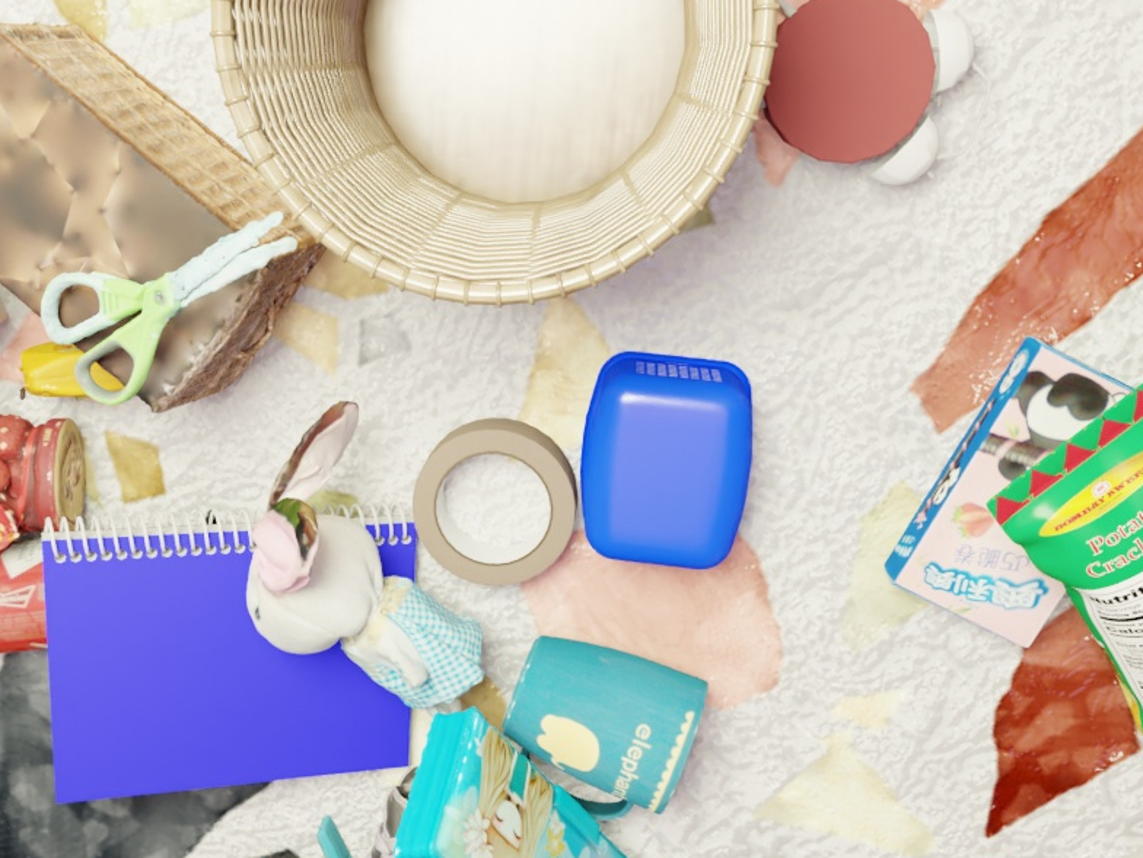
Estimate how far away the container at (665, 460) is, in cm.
74.4
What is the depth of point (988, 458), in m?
0.725
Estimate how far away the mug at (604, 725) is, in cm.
78.7
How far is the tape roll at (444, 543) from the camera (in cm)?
77.5
